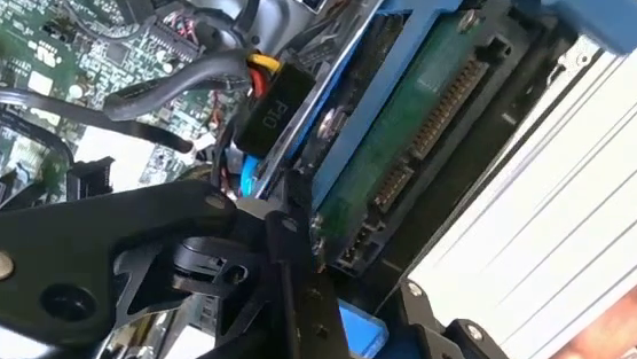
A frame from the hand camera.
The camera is 328 mm above the table.
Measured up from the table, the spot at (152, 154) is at 16 mm.
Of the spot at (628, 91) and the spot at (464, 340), the spot at (464, 340) is higher.
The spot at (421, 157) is 230 mm above the table.
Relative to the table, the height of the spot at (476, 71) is 231 mm.
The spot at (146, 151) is 21 mm above the table.
